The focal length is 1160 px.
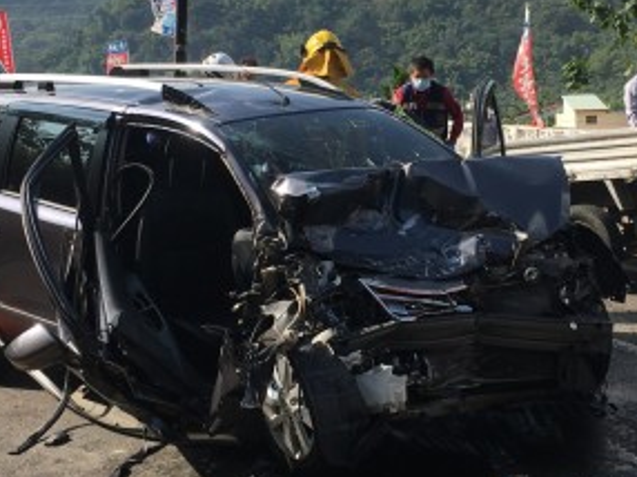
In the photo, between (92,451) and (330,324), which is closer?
(330,324)

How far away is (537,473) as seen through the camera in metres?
5.24

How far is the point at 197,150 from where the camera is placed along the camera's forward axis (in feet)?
20.1

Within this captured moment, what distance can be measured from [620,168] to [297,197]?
465 centimetres

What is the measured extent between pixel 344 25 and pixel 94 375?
244 feet

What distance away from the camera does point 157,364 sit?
538cm

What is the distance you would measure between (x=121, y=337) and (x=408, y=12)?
7455 centimetres

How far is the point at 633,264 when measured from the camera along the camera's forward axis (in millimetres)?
10035

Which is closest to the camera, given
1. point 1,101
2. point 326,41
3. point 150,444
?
point 150,444

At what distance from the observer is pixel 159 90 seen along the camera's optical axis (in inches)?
243

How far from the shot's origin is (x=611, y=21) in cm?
2388

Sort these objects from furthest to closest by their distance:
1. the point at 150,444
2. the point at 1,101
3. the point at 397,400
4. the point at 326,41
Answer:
the point at 326,41, the point at 1,101, the point at 150,444, the point at 397,400

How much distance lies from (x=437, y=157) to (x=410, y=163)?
0.69m

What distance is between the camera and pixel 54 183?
620cm

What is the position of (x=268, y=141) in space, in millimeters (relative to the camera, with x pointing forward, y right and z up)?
(5637, -242, 471)

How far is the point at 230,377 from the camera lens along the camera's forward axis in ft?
16.3

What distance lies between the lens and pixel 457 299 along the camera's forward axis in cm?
490

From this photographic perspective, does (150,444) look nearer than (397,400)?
No

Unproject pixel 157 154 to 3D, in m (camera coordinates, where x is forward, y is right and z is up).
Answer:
(6.08, -0.84, 0.44)

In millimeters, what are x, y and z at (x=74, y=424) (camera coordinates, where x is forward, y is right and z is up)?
(6206, -1283, -979)

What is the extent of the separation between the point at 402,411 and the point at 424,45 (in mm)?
67421

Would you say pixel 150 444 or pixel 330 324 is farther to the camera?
pixel 150 444

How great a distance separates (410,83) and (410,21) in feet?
220
